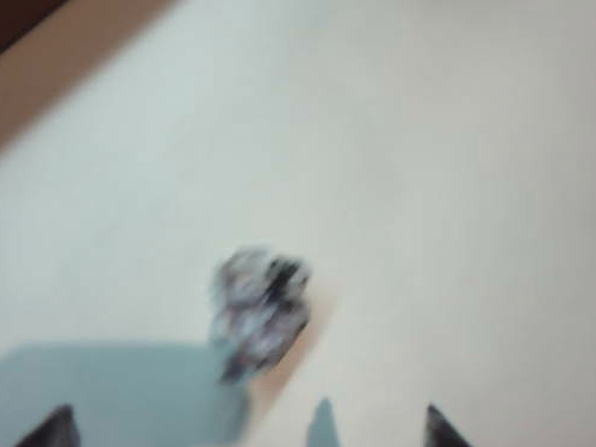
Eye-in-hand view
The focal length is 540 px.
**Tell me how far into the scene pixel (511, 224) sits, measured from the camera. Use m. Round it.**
0.20 m

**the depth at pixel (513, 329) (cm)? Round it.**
19 cm

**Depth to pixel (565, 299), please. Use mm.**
192 mm

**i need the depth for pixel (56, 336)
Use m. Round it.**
0.17 m

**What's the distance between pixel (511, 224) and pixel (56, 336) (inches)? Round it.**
6 in

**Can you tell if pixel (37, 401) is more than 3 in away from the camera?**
yep

